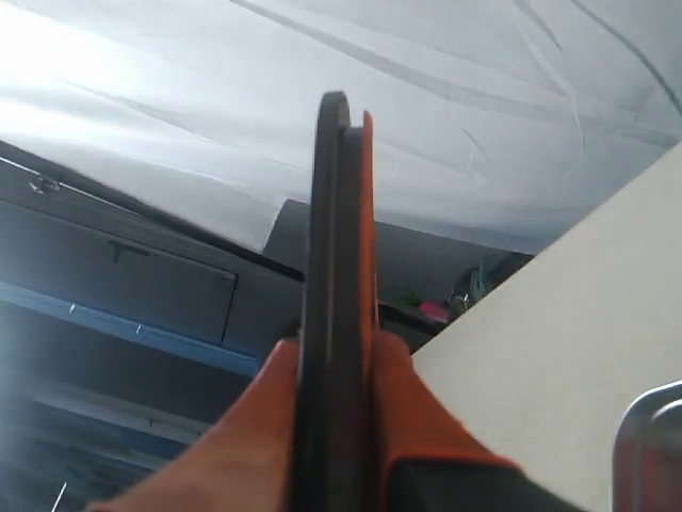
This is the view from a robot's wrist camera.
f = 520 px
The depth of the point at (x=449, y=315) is 125.8cm.
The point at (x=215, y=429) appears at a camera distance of 7.8cm.
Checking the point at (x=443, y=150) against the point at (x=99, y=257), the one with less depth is the point at (x=443, y=150).
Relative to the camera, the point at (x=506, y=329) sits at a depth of 67.9cm.
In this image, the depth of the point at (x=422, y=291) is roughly 130.0cm.
